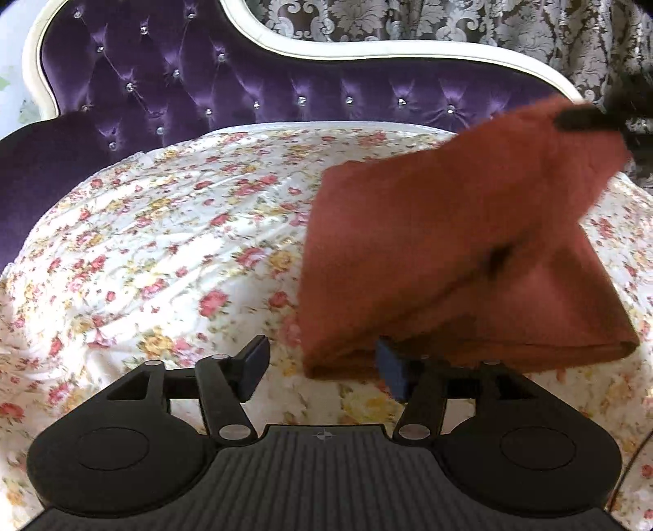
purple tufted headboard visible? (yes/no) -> yes
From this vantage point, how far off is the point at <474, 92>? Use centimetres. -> 45.4 cm
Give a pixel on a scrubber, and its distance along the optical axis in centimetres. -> I don't see a scrubber.
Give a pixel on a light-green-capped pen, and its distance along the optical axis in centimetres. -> I can't answer that: there isn't a light-green-capped pen in the photo.
